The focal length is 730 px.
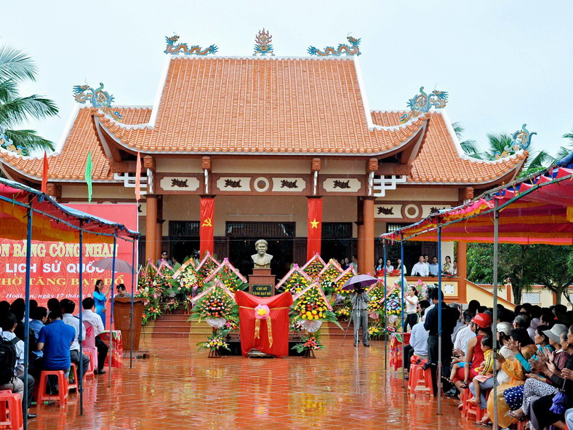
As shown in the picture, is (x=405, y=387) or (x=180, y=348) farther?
(x=180, y=348)

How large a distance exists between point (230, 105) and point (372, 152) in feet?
16.7

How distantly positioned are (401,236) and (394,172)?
916cm

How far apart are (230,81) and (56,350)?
51.6 feet

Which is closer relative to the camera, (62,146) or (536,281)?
(62,146)

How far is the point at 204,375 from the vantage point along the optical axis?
11016mm

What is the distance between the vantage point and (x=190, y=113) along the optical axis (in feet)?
68.6

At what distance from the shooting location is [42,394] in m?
8.48

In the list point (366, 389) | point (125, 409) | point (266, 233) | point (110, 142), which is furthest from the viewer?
point (266, 233)

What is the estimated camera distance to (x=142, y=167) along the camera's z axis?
63.8 ft

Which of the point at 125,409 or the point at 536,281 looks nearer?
the point at 125,409

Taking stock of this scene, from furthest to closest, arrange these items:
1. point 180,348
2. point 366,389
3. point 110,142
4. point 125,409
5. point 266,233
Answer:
point 266,233 > point 110,142 > point 180,348 > point 366,389 > point 125,409

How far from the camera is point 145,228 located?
22.3 meters

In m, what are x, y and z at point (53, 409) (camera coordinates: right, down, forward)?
(-2.63, 2.20, 8.24)

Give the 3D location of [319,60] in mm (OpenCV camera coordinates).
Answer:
(1087, -5071, 24073)

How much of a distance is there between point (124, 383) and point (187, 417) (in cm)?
270

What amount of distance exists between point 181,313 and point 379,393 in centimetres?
909

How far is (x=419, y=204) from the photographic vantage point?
21.6 m

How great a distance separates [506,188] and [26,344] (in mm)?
4528

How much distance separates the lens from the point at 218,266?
17840 millimetres

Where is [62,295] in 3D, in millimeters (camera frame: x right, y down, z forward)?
(-5031, 1799, 16393)

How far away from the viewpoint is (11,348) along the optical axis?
6.73m

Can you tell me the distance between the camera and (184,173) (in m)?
19.7
